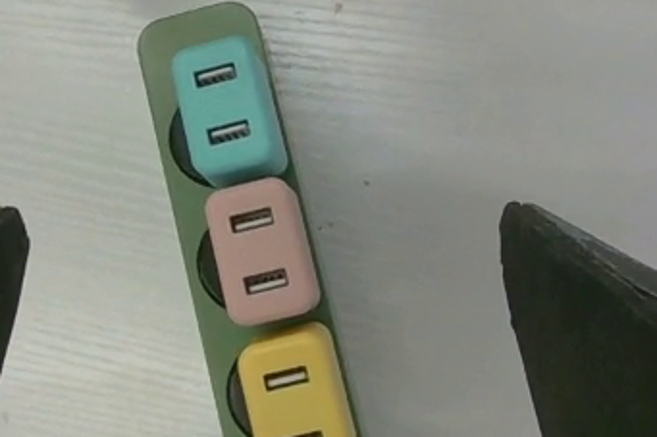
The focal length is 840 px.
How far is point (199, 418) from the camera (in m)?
0.31
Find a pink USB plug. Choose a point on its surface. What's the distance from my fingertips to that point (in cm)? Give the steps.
Where the fingertips would meet: at (256, 220), depth ≈ 15.0 cm
Pink USB plug: at (255, 214), depth ≈ 24.4 cm
Forward = object depth − fingertip depth = 24.4 − 15.0 = 9.4 cm
Right of the fingertips ≈ -0.1 cm
Down from the fingertips ≈ 0.9 cm
Distance = √(forward² + right² + down²) = √(9.4² + (-0.1)² + 0.9²) = 9.4 cm
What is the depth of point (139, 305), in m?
0.32
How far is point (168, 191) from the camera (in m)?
0.29
